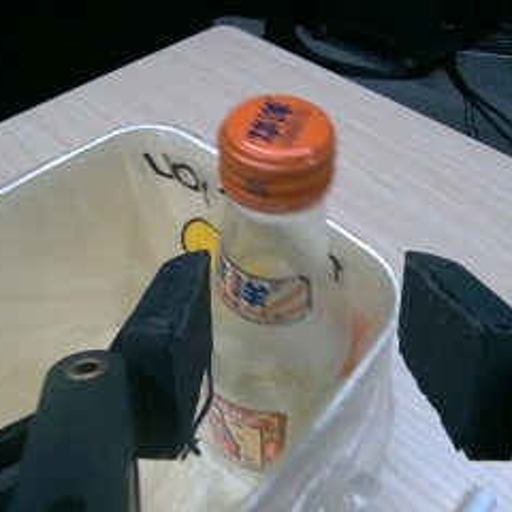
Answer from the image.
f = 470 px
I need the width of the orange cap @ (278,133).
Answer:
28 mm
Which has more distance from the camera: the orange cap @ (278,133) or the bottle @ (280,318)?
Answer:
the bottle
